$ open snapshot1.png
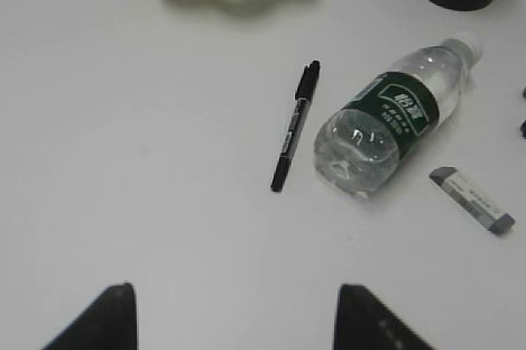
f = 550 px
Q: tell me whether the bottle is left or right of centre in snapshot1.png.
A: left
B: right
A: B
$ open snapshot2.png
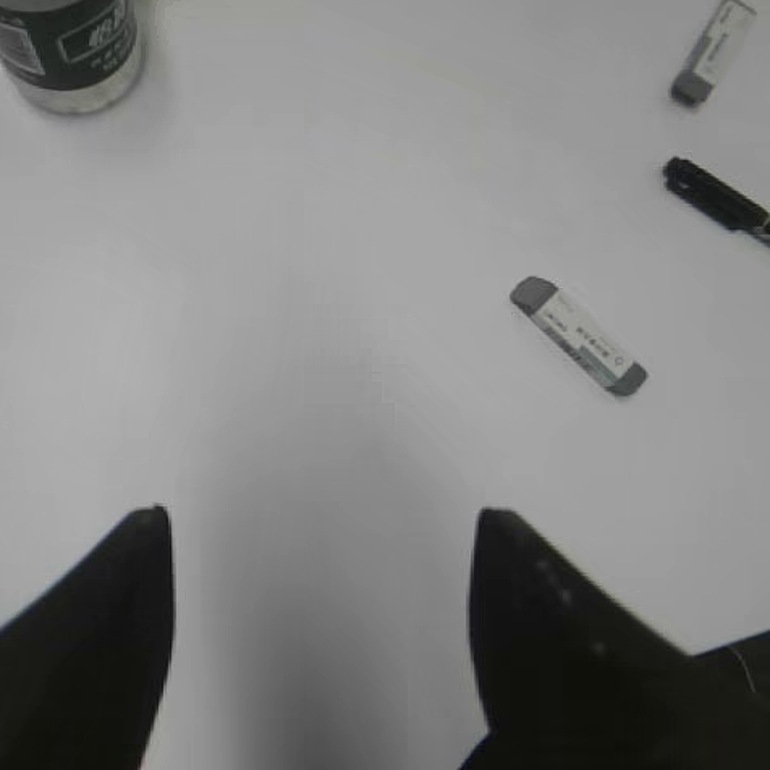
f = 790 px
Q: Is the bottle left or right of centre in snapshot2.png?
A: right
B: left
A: B
